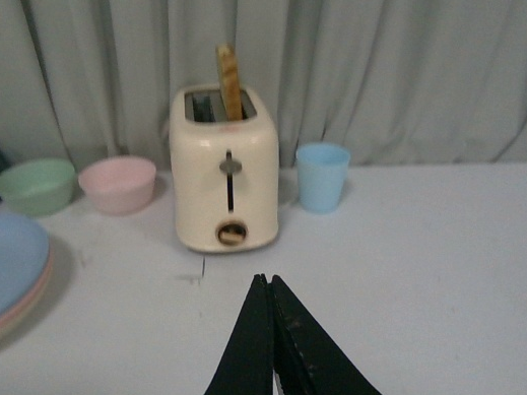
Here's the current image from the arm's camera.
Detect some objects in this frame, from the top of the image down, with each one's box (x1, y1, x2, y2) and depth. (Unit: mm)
1. bread slice: [216, 44, 243, 121], 493 mm
2. cream toaster: [170, 84, 279, 252], 450 mm
3. light blue cup: [297, 142, 350, 213], 555 mm
4. pink bowl: [78, 155, 156, 215], 668 mm

